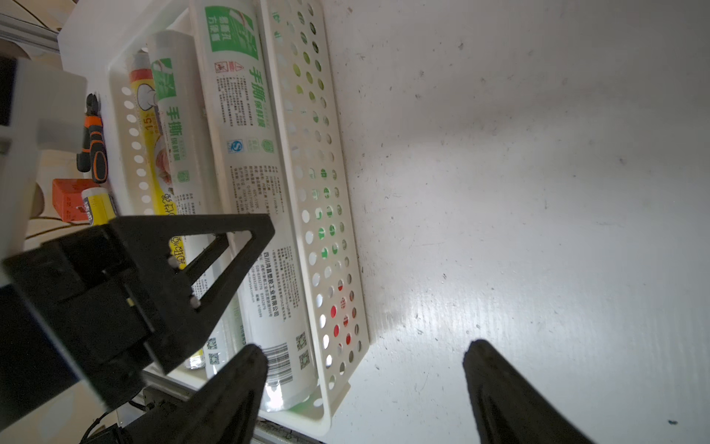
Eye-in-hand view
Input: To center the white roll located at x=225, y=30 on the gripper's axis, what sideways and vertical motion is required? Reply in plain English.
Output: Aligning the claw with the white roll located at x=225, y=30 in the end effector's frame takes 9.3 cm left and 12.1 cm up.
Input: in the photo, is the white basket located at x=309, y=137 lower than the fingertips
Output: No.
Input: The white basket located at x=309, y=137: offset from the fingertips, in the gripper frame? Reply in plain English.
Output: In the end effector's own frame, reaching the white basket located at x=309, y=137 takes a move of 3.8 cm left, 5.5 cm up and 13.3 cm forward.
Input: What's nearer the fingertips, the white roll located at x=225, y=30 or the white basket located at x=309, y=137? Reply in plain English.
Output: In the comparison of the white roll located at x=225, y=30 and the white basket, the gripper's nearest is the white basket.
